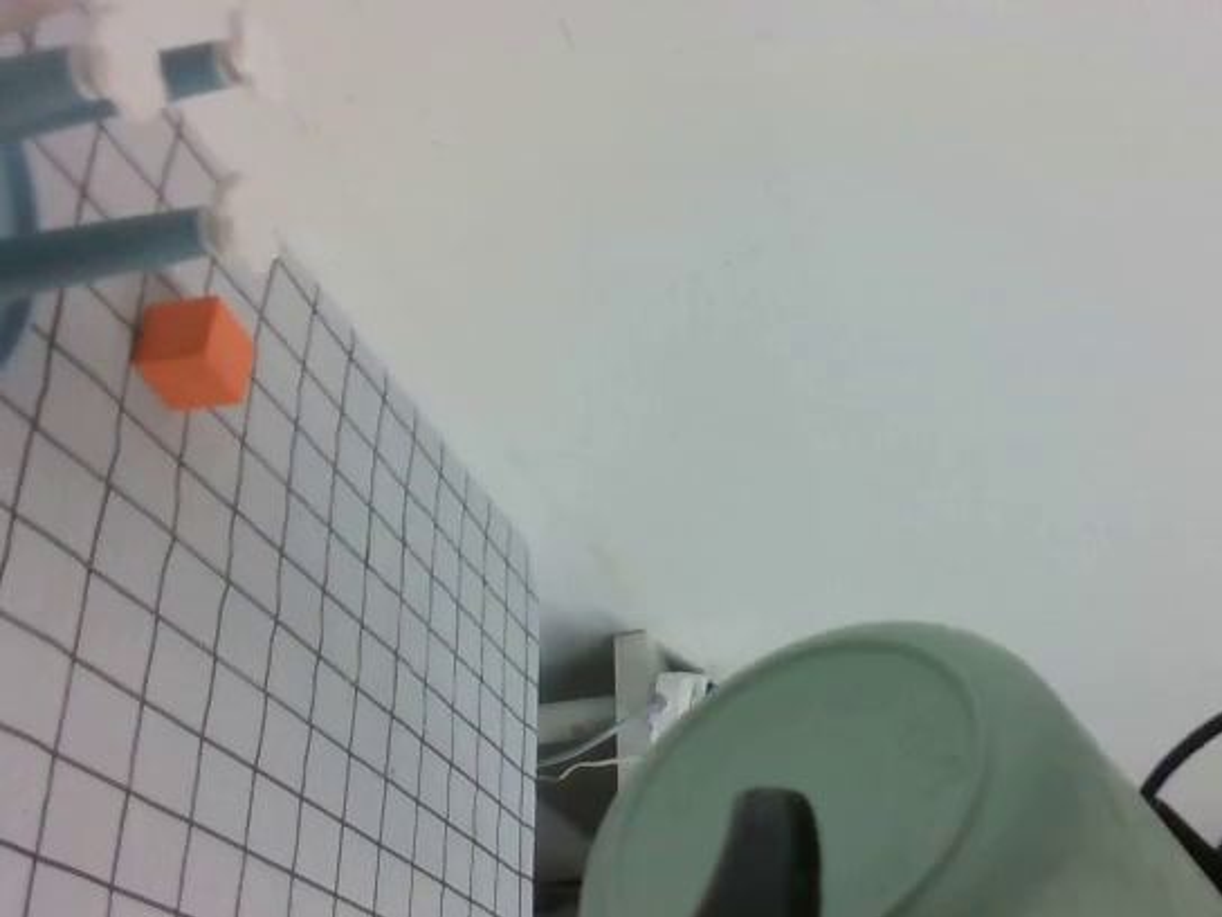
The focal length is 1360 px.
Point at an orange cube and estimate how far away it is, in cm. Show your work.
Position in the image: (194, 353)
Edge pixels: (192, 297), (192, 410)
Span in pixels = 410 - 297 = 113 px
Physical span ≈ 3.3 cm
Depth = focal length * physical span / span in pixels = 1360 * 3.3 / 113 = 39.7 cm
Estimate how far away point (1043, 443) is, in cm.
67.4
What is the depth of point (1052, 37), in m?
0.492
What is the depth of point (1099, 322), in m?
0.610
